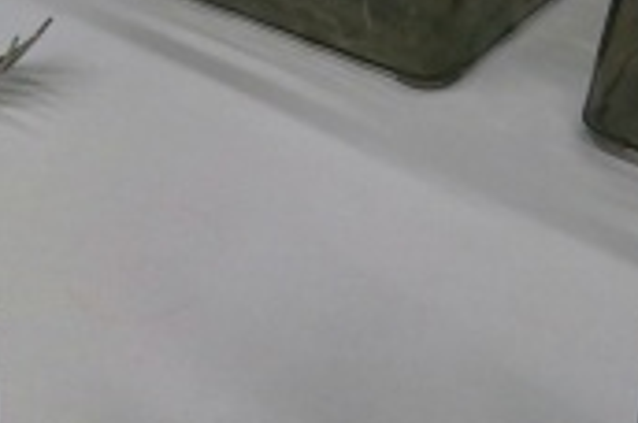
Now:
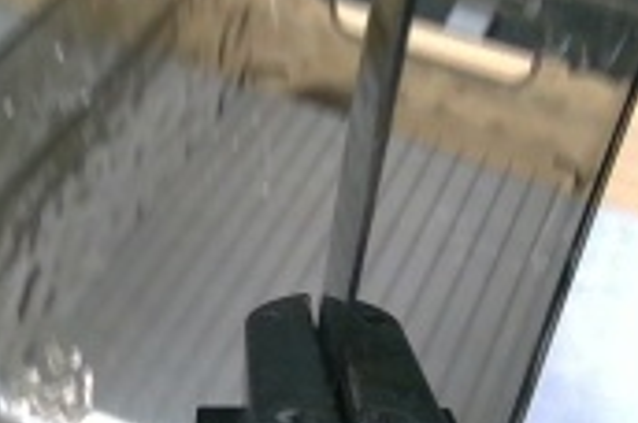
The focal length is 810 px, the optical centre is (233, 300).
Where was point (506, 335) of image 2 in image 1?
out of view
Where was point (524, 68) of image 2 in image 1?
out of view
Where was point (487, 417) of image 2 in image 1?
out of view
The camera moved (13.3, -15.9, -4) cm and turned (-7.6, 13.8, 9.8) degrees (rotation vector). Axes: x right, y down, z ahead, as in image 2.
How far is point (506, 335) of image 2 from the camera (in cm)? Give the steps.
In image 1: out of view, so can't triangulate
Depth by eye ≈ 28.5 cm
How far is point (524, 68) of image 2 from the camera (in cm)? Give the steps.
In image 1: out of view, so can't triangulate
Depth by eye ≈ 31.1 cm
